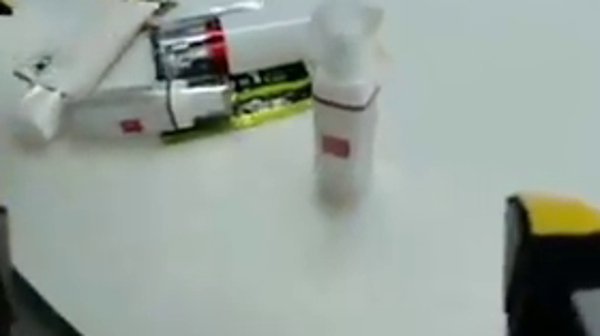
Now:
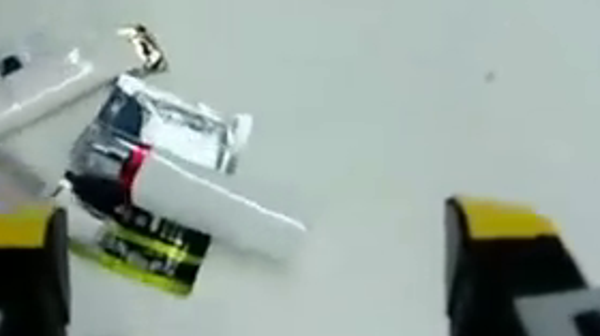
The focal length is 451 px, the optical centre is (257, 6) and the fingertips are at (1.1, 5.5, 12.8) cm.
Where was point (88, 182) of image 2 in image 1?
[188, 71]
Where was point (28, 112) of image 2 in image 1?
[94, 69]
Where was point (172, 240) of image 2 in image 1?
[278, 79]
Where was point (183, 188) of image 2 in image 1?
[263, 37]
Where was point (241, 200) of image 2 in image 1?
[307, 20]
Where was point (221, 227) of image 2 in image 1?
[307, 48]
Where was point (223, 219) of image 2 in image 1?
[305, 44]
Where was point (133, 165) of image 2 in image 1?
[219, 38]
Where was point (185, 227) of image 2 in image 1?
[280, 66]
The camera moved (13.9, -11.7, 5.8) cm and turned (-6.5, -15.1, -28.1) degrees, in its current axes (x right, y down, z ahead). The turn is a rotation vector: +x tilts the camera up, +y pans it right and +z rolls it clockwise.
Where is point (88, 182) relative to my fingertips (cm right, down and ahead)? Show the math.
Match in image 1: (188, 71)
Lens distortion: too large to triangulate
Depth ≈ 28.6 cm
Right of the camera ≈ -11.9 cm
Down from the camera ≈ 12.5 cm
From the fingertips = (right, down, depth) - fingertips = (-11.9, 12.5, 28.6) - (1.1, 5.5, 12.8) = (-13.0, 7.0, 15.8) cm
Would closing now pinch that exact spot? no
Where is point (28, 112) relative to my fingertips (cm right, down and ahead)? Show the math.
Match in image 1: (94, 69)
Lens distortion: too large to triangulate
Depth ≈ 31.5 cm
Right of the camera ≈ -18.0 cm
Down from the camera ≈ 8.3 cm
From the fingertips = (right, down, depth) - fingertips = (-18.0, 8.3, 31.5) - (1.1, 5.5, 12.8) = (-19.1, 2.8, 18.7) cm
Would closing now pinch that exact spot? no
